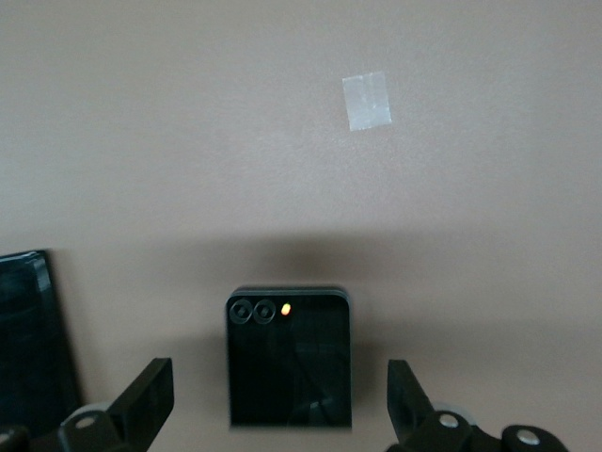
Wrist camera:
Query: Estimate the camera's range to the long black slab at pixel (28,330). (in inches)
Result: The depth is 8.5 inches.
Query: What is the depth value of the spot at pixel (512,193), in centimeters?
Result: Looks like 20.5 centimeters.
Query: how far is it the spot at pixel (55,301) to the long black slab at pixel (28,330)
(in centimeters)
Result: My estimate is 2.1 centimeters.
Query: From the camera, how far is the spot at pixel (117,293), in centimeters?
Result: About 22.0 centimeters.
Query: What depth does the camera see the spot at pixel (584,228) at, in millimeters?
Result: I'd estimate 205 millimeters.
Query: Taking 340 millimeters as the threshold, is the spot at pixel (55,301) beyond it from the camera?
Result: no
